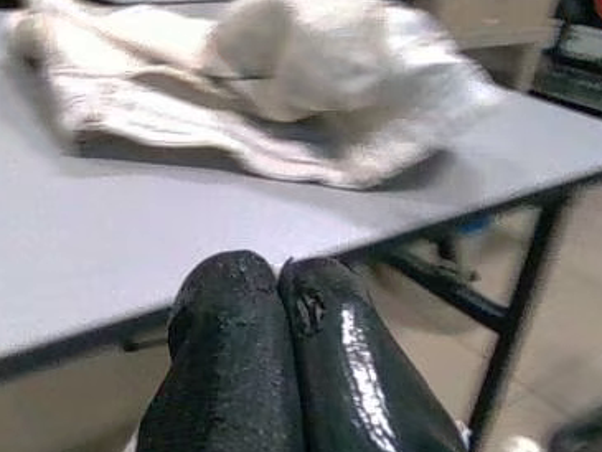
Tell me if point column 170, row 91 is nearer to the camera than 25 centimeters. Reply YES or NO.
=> NO.
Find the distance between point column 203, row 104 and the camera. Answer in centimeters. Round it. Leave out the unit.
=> 56
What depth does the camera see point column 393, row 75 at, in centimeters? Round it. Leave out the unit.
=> 48
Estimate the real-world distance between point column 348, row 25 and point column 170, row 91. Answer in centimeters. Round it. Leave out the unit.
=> 16
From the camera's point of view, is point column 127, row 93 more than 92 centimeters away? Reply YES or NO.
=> NO.
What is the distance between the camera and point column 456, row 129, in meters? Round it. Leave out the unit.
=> 0.48
